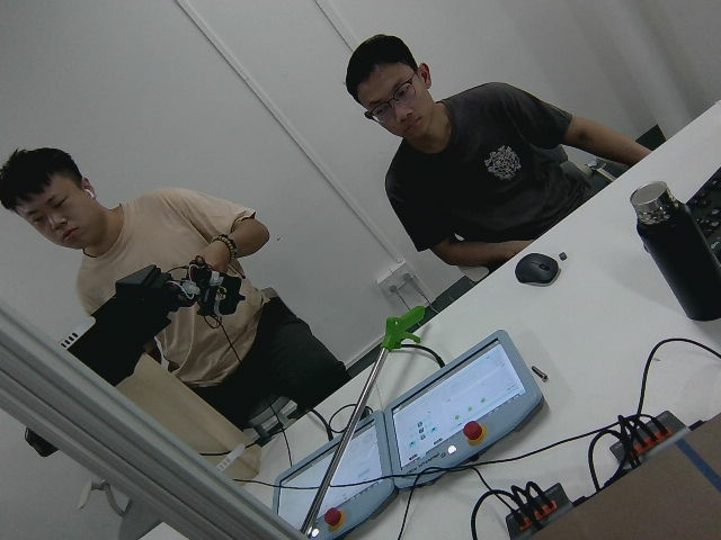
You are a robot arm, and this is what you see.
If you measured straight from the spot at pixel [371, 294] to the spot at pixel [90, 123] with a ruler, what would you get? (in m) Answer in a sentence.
The distance is about 1.4 m.

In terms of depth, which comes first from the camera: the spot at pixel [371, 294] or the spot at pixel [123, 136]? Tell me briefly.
The spot at pixel [123, 136], I think.

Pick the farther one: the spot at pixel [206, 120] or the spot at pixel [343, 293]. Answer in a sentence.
The spot at pixel [343, 293] is the more distant one.

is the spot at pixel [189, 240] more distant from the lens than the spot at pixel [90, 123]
No.

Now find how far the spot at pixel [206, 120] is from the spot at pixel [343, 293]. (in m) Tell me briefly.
Roughly 1.0 m.

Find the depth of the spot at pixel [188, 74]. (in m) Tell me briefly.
Estimated at 2.1 m.

